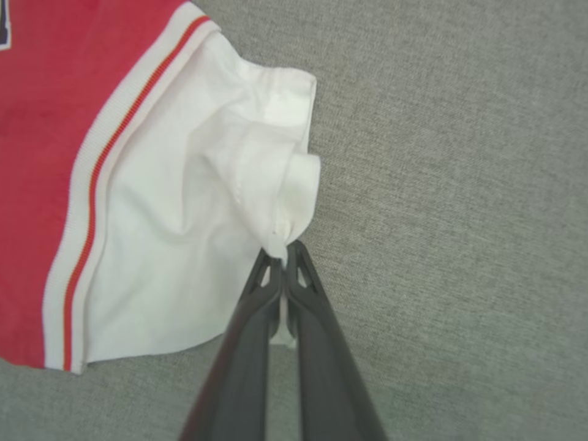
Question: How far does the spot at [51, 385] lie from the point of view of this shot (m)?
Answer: 0.123 metres

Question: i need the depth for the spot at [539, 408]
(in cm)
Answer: 12.6 centimetres

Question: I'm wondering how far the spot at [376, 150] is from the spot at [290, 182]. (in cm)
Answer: 4.4 centimetres

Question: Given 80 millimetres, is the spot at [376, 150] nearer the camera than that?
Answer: No

